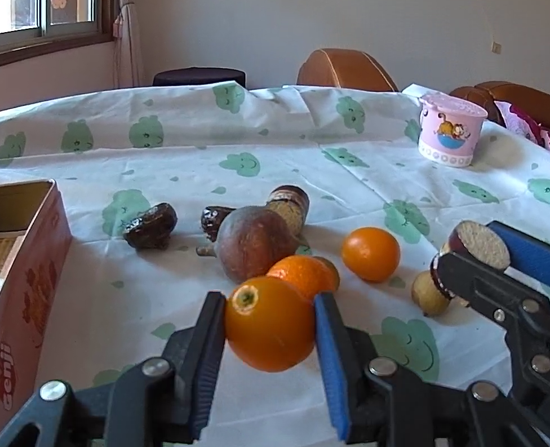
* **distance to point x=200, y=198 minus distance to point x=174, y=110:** -0.114 m
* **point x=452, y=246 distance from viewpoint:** 0.138 m
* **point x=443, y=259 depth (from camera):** 0.135 m
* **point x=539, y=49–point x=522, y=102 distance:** 0.714 m
